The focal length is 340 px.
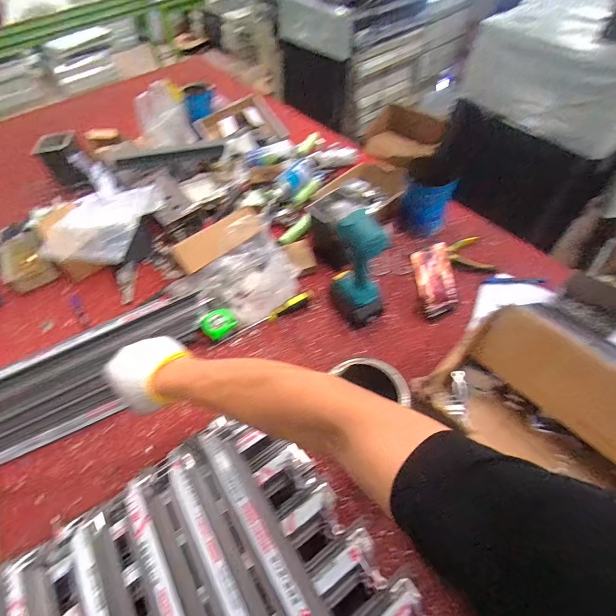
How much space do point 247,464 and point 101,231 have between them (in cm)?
61.1

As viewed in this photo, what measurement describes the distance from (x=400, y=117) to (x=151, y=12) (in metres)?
1.535

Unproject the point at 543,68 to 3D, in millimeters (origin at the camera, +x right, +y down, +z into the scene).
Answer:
(518, -527, 751)

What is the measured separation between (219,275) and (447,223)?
534 mm

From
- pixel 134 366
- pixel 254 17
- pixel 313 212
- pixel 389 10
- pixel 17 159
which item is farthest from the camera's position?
pixel 254 17

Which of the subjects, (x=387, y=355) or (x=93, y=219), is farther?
(x=93, y=219)

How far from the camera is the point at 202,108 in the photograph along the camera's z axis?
1025 millimetres

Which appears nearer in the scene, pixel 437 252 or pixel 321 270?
pixel 437 252

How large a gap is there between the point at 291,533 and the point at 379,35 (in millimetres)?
1783

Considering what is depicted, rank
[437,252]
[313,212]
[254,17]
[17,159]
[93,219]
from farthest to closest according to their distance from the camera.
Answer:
[254,17]
[17,159]
[93,219]
[313,212]
[437,252]

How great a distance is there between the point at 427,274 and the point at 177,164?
0.740 m

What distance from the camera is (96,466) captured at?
0.578m

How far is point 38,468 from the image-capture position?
572 mm

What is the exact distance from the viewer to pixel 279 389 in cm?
33.6

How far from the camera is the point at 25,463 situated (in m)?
0.574

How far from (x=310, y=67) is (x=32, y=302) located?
1.593 meters

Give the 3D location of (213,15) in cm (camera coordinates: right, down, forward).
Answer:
(-60.1, -186.6, 217.9)

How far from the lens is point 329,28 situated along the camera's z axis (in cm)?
148.2

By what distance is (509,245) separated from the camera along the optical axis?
0.719 metres

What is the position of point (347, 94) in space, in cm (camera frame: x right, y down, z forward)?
(19.1, -103.9, 166.3)

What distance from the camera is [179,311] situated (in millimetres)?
716

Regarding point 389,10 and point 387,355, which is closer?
point 387,355

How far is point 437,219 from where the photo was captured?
0.788 meters
